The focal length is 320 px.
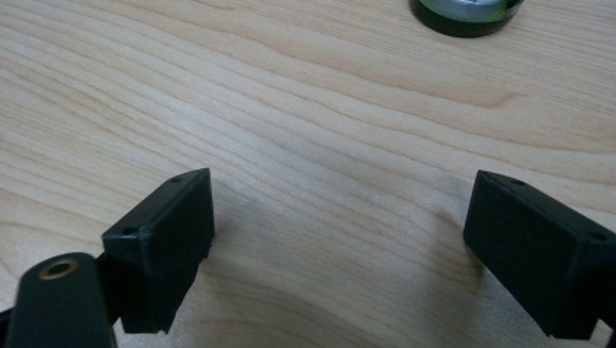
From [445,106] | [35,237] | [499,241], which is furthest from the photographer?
[445,106]

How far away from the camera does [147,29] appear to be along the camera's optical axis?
0.149 meters

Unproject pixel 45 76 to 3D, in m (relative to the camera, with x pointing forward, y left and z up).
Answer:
(0.136, 0.114, 0.042)

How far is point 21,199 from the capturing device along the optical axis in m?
0.110

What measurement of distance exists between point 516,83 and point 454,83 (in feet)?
0.086

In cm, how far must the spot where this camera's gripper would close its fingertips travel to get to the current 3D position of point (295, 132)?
2.7

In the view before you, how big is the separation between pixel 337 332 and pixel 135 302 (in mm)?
55

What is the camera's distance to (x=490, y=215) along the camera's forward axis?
0.262 ft

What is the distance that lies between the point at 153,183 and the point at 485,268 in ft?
0.375

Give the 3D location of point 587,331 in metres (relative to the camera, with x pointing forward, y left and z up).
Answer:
(0.062, -0.055, -0.031)

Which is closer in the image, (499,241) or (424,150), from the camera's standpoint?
(499,241)

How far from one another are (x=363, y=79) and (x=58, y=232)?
0.125m

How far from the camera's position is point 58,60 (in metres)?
0.140

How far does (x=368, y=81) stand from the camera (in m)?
0.132

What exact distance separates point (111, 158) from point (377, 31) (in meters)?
0.125

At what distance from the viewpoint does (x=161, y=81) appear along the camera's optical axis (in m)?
0.134

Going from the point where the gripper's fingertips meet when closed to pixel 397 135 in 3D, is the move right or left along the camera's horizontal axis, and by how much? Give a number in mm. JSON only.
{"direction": "right", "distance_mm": 25}

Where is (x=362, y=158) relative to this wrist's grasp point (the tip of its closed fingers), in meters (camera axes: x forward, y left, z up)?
(0.003, -0.011, 0.012)

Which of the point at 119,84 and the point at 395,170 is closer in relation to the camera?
the point at 395,170

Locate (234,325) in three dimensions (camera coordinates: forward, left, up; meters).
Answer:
(0.092, 0.021, -0.044)

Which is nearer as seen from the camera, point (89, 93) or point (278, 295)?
point (278, 295)

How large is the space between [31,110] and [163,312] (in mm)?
117

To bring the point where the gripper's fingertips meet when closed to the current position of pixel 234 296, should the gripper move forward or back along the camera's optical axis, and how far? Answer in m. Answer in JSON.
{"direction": "back", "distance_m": 0.017}

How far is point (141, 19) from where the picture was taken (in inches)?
6.00

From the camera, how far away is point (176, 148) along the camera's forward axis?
11.8 cm

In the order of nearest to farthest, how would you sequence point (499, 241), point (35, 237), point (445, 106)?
1. point (499, 241)
2. point (35, 237)
3. point (445, 106)

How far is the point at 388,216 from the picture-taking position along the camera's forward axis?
0.345 feet
